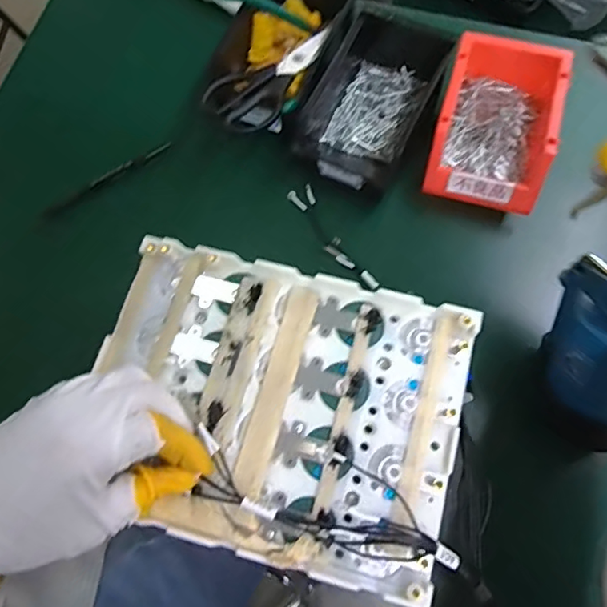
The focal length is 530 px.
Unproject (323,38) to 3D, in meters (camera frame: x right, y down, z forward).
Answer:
(0.022, -0.287, 0.566)

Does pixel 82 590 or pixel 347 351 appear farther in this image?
pixel 82 590

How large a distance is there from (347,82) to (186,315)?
360 millimetres

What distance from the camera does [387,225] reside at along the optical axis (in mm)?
540

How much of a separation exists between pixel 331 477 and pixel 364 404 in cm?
4.9

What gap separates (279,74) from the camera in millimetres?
551

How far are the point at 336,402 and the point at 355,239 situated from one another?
236 millimetres

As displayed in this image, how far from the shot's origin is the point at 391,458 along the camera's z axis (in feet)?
1.074

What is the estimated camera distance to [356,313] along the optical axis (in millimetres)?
355

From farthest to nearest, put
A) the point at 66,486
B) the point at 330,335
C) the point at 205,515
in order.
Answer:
1. the point at 330,335
2. the point at 205,515
3. the point at 66,486

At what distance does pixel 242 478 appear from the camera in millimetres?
324

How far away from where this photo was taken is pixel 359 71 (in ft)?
1.922

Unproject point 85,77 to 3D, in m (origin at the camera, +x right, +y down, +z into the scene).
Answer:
(-0.263, -0.273, 0.642)

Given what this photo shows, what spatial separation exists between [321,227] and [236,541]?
320mm

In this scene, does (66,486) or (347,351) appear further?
(347,351)

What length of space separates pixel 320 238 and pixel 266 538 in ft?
0.991

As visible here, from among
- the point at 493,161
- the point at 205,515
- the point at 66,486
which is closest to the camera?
the point at 66,486

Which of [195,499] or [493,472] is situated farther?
[493,472]

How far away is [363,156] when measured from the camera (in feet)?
1.838

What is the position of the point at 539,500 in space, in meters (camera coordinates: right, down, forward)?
(0.215, 0.179, 0.478)

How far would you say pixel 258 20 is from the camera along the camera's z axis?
56.6 centimetres

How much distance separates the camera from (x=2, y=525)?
0.262 meters

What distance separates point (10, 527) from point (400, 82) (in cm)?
53.4
